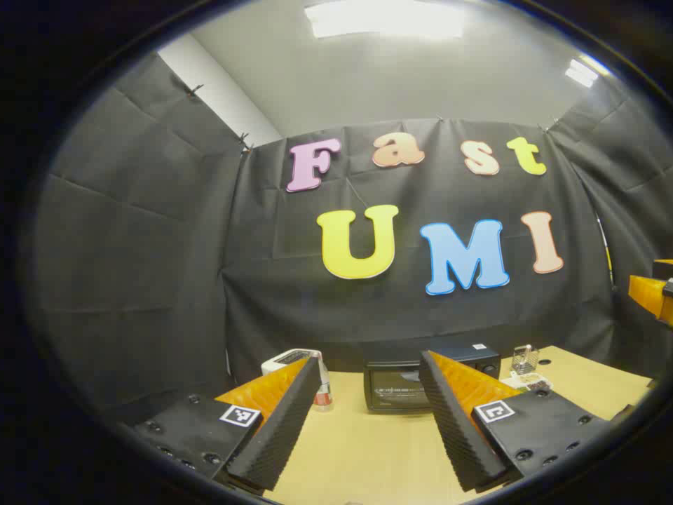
- The surface at column 387, row 410 or the surface at column 210, row 375: which one is farther away from the camera?
= surface at column 210, row 375
- How far is the surface at column 437, row 101 from me, looking through this camera? (in m) Roughly is fine. Number only.
= 1.73
- camera to the surface at column 542, row 212 distance pls
(in m) Roughly is fine. Number only.
= 0.71
- The oven @ column 405, row 386 closer than 0.7 m to the lens? Write 1 for yes and 0 for no.
= 1
- How far does the camera sit from the surface at column 362, row 318? (in m) Roughly is fine. Number only.
= 0.87
